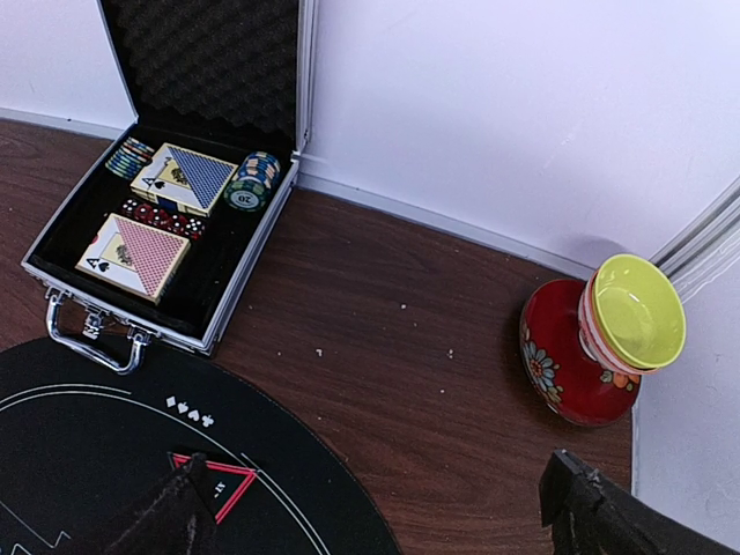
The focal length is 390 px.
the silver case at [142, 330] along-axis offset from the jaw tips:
15.6 centimetres.
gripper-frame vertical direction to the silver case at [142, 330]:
Down.
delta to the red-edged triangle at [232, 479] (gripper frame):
Left 10.3 centimetres, then down 14.3 centimetres, then forward 9.9 centimetres.
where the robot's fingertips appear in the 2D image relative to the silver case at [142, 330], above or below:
Below.
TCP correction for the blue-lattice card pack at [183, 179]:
Left 18.6 centimetres, then up 3.5 centimetres.
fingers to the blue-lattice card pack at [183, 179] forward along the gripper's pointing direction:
28.1 centimetres.
